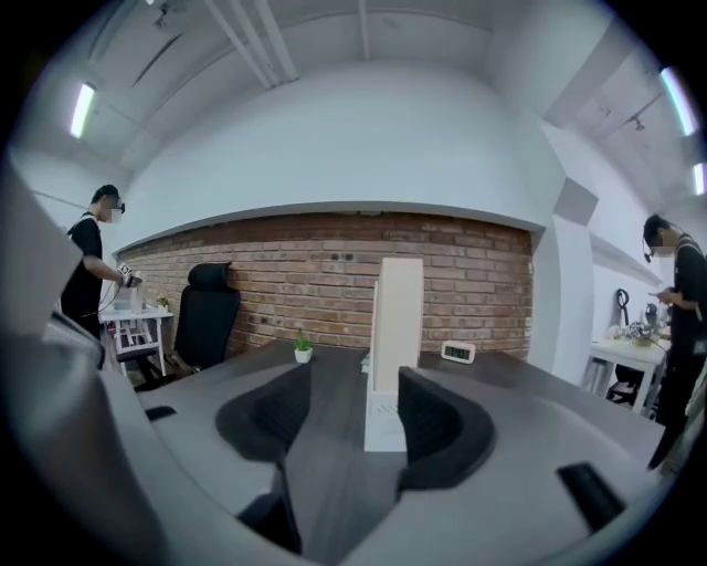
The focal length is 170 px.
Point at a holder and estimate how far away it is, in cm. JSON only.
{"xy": [388, 419], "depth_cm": 20.9}
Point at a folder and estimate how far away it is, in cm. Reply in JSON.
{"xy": [397, 315], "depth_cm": 21.7}
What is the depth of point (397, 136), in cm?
67.3
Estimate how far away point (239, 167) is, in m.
0.77
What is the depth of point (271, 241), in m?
0.86
